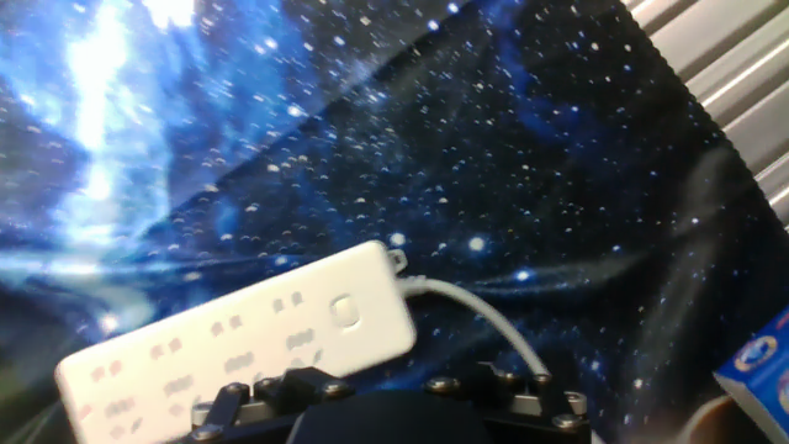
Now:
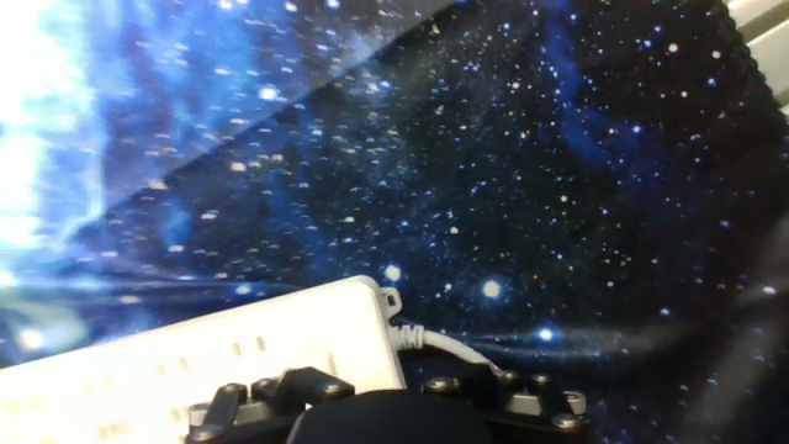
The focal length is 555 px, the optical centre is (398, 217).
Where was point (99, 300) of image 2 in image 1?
[168, 278]
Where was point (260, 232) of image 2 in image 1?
[292, 217]
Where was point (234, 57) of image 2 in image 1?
[268, 87]
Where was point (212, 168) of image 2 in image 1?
[253, 171]
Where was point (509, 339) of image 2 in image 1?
[494, 282]
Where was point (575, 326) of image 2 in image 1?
[545, 266]
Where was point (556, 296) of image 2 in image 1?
[528, 244]
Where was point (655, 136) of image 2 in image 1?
[589, 112]
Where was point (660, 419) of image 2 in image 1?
[625, 337]
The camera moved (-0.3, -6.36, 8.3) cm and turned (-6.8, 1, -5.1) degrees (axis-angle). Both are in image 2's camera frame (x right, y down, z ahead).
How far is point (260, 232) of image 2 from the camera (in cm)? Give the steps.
Same point in image 1: (292, 217)
Lens distortion: small
Without the rotation = (292, 217) rotated by (6.8, -1, 5.1) degrees = (284, 141)
Shift in y = 141 − 232 = -91 px
Pixels from centre = 141 − 217 = -76 px
Depth = (focal length × move down − pixels from centre × move ahead) ÷ shift = (555 × (-6.36) − (-76) × 8.3) ÷ (-91) = (-3529.8 − (-630.8)) ÷ (-91) = -2899 ÷ (-91) = 31.9 cm
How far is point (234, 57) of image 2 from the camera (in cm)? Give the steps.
Same point in image 1: (268, 87)
Lens distortion: small
Without the rotation = (268, 87) rotated by (6.8, -1, 5.1) degrees = (268, 2)
Shift in y = 2 − 57 = -55 px
Pixels from centre = 2 − 217 = -215 px
Depth = (focal length × move down − pixels from centre × move ahead) ÷ shift = (555 × (-6.36) − (-215) × 8.3) ÷ (-55) = (-3529.8 − (-1784.5)) ÷ (-55) = -1745.3 ÷ (-55) = 31.7 cm
